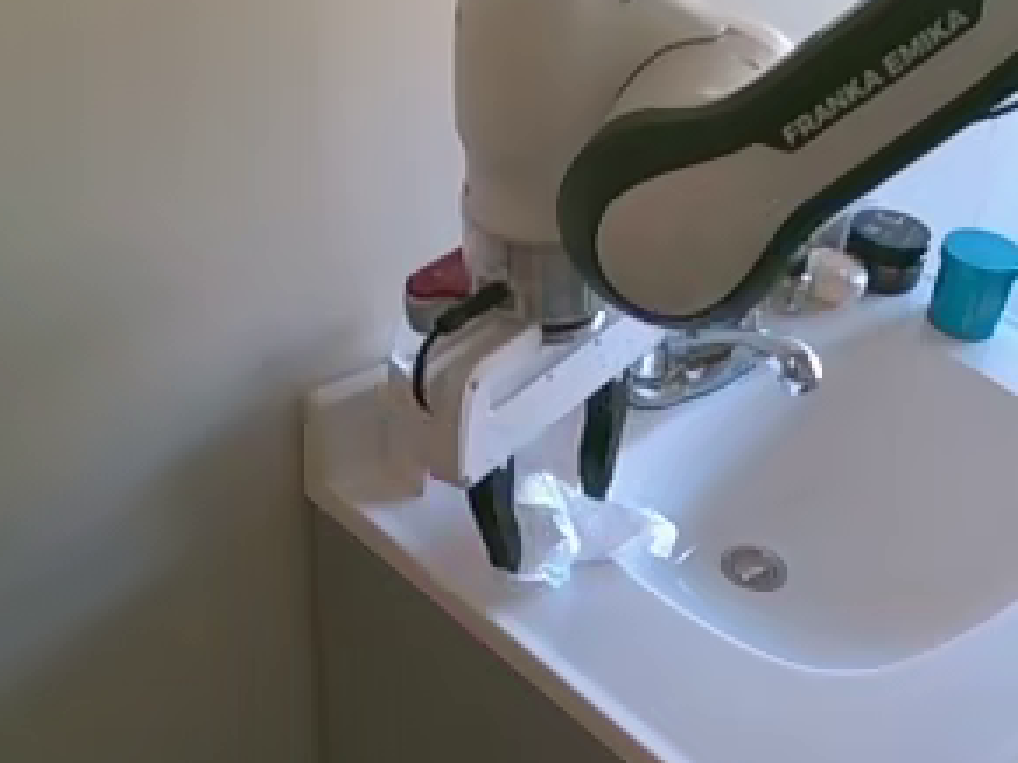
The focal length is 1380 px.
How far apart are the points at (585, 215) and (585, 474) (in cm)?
31.4
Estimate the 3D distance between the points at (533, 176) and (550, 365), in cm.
12.1
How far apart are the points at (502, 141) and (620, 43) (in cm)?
7.2
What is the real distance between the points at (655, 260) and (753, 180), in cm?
5.2
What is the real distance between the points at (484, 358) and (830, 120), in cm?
23.5
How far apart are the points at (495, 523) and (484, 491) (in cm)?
2.6
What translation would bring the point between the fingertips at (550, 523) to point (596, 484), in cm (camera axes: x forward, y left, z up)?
1.6, -2.8, 2.6
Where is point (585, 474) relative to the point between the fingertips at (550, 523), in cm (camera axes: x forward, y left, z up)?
1.6, -2.1, 3.2
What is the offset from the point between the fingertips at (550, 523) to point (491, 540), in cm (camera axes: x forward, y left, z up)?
-4.0, 3.3, -1.3
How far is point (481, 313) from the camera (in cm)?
70.9
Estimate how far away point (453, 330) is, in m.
0.696
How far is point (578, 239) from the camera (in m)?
0.598
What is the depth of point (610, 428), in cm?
86.1
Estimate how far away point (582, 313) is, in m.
0.725
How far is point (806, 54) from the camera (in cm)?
54.4
